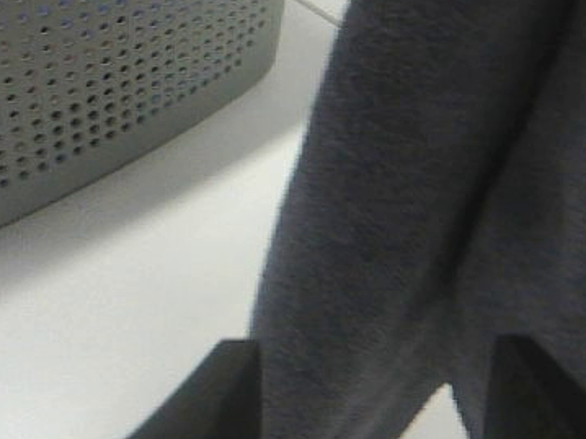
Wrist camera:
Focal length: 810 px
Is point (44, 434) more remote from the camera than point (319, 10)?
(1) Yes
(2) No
2
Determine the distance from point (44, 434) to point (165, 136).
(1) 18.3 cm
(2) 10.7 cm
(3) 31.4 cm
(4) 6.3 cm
1
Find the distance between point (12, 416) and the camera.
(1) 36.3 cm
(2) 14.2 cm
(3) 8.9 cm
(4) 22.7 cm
1
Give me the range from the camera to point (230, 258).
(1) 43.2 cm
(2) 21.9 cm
1
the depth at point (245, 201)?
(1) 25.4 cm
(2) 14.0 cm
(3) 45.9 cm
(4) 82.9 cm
3
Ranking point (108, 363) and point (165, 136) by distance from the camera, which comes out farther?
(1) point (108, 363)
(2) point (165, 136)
2
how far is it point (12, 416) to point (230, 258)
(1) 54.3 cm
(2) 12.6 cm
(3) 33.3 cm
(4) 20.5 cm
2
